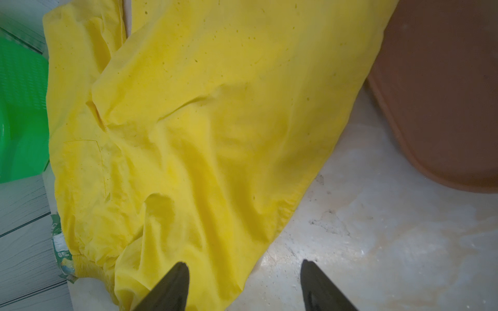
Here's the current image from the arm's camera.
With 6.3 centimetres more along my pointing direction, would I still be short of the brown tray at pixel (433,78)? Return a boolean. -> false
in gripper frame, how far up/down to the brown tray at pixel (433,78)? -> up by 8.3 centimetres
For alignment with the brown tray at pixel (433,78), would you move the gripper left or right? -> right
